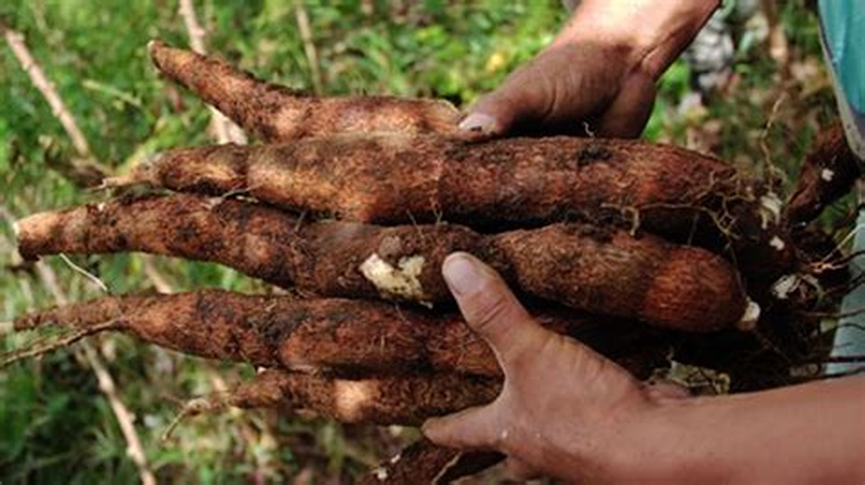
1. The long tapered root near (407,259) is how far from the camera? Give it in m.
It's roughly 0.918 metres from the lens.
2. From end to end, how long is the long tapered root near (407,259)? Give it in m.
Approximately 0.370 metres.
